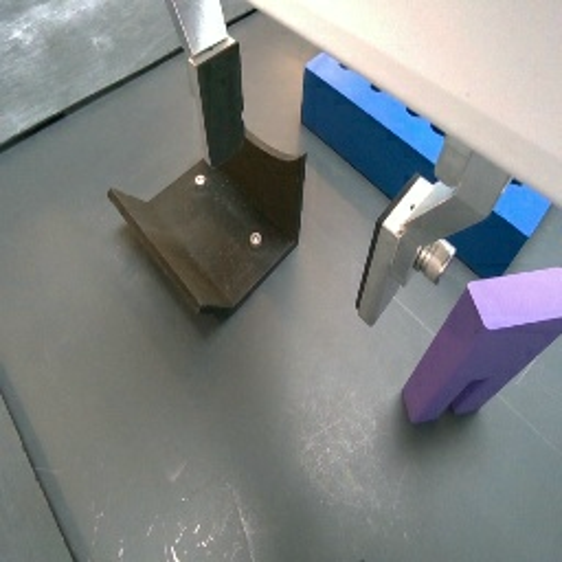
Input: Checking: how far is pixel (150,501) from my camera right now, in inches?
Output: approximately 8.3 inches
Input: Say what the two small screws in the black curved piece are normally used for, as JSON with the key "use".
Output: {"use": "fastening parts together"}
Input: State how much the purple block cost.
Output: Can't tell from the photo.
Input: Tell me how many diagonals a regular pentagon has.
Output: A regular pentagon has five diagonals.
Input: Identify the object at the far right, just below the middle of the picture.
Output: A purple block with a notch
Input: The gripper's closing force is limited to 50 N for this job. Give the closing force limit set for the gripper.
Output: 50 N
